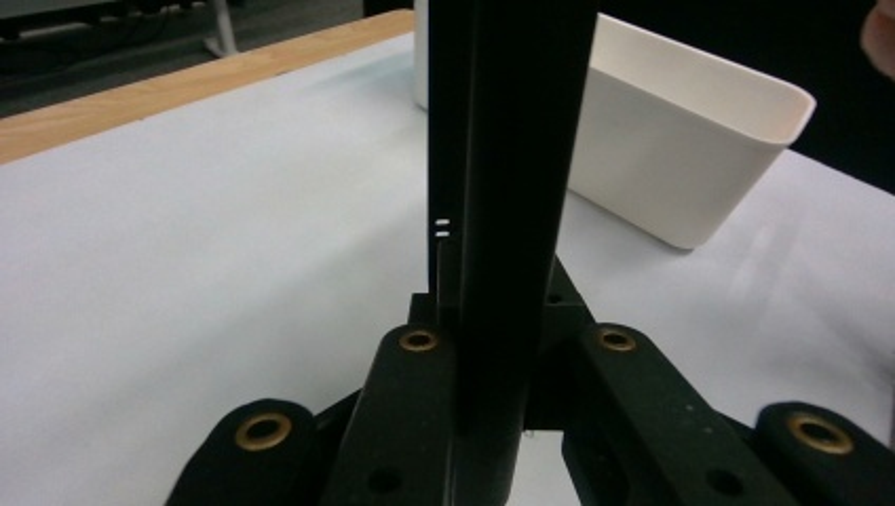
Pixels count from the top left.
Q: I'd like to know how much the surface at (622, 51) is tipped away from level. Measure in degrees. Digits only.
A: 85
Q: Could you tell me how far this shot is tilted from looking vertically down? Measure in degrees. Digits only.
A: 44
